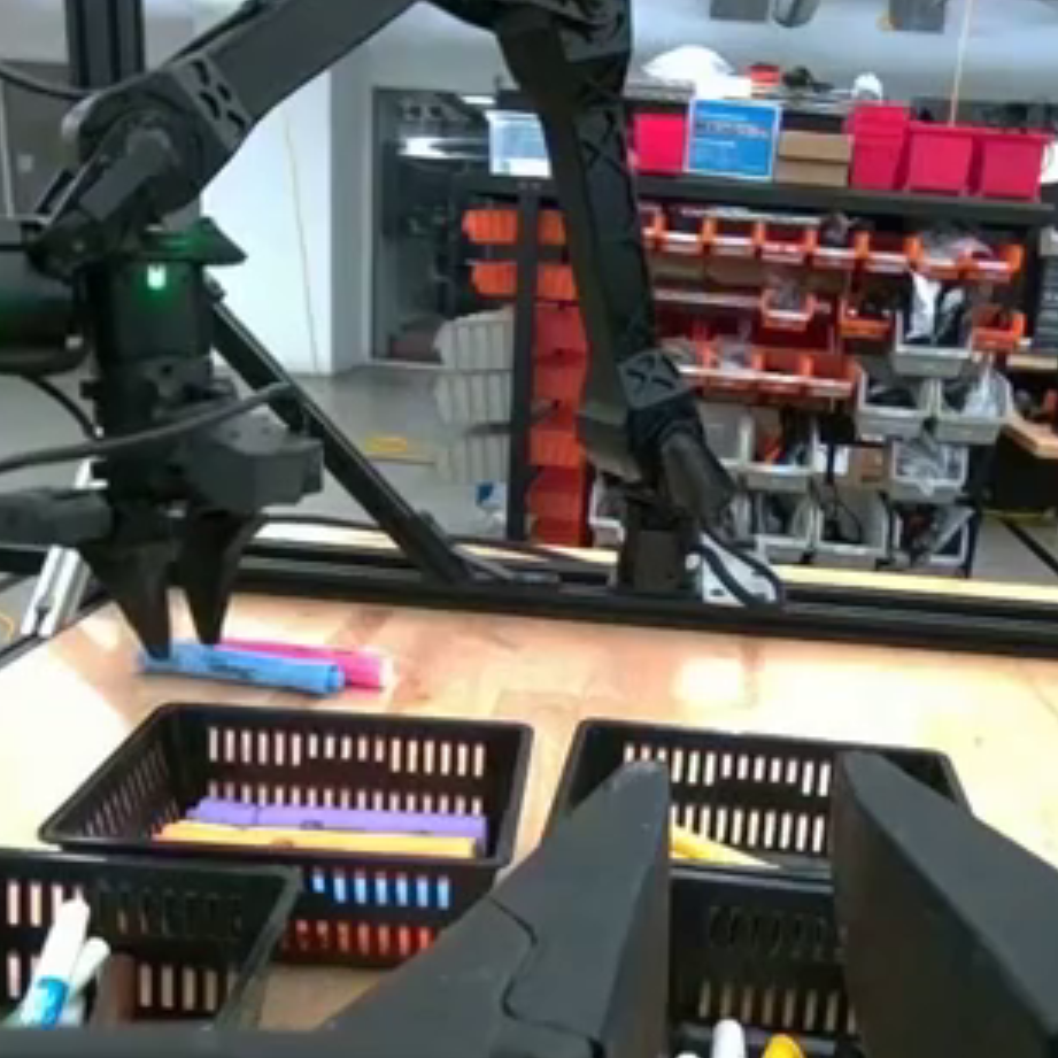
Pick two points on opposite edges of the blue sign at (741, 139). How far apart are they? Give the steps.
True size ≈ 16.0 cm
Endpoints: (687, 139), (777, 139)
Apparent size = 777 - 687 = 90 px
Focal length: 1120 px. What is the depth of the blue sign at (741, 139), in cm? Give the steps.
Distance = focal length * true size / apparent size = 1120 * 16.0 / 90 = 199.1 cm
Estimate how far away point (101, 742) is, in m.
0.539
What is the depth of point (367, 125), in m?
4.242
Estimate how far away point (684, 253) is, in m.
2.096
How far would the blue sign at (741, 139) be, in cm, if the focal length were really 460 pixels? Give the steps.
Distance = focal length * true size / apparent size = 460 * 16.0 / 90 = 81.8 cm
